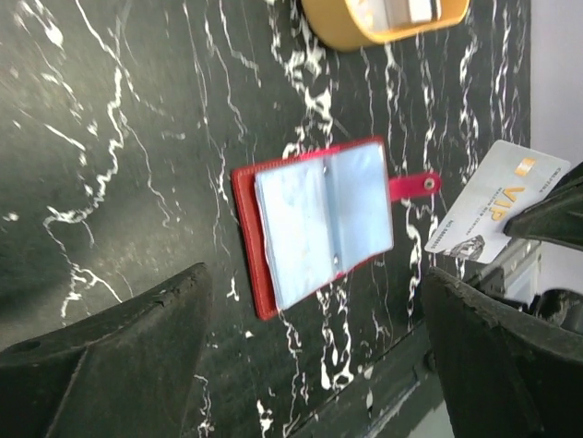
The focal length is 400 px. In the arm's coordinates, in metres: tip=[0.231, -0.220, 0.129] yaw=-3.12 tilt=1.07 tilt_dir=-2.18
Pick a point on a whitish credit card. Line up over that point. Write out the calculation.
Whitish credit card: at (515, 178)
Going straight down, the gripper lands at: (173, 239)
Error right in the image ~ 0.141 m
Error up in the image ~ 0.035 m
Image right, in the arm's axes = (cos(yaw), sin(yaw)) = (cos(-3.12), sin(-3.12)) = (-1.000, -0.022)
Image up, in the arm's axes = (-sin(yaw), cos(yaw)) = (0.022, -1.000)
Move = error right * image right + error up * image up = 0.141 * (-1.000, -0.022) + 0.035 * (0.022, -1.000) = (-0.140, -0.038) m
Goal = tip + move = (0.231, -0.220) + (-0.140, -0.038) = (0.091, -0.258) m
Length of the move = sqrt((-0.140)**2 + (-0.038)**2) = 0.145 m
Already lined up (within 0.02 m)? 0.145 >= 0.02, so no
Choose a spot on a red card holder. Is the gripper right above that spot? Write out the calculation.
Red card holder: at (414, 186)
Going straight down, the gripper lands at: (173, 239)
Error right in the image ~ 0.229 m
Error up in the image ~ 0.030 m
Image right, in the arm's axes = (cos(yaw), sin(yaw)) = (cos(-3.12), sin(-3.12)) = (-1.000, -0.022)
Image up, in the arm's axes = (-sin(yaw), cos(yaw)) = (0.022, -1.000)
Move = error right * image right + error up * image up = 0.229 * (-1.000, -0.022) + 0.030 * (0.022, -1.000) = (-0.228, -0.035) m
Goal = tip + move = (0.231, -0.220) + (-0.228, -0.035) = (0.003, -0.255) m
Length of the move = sqrt((-0.228)**2 + (-0.035)**2) = 0.231 m
Lined up (within 0.02 m)? 0.231 >= 0.02, so no
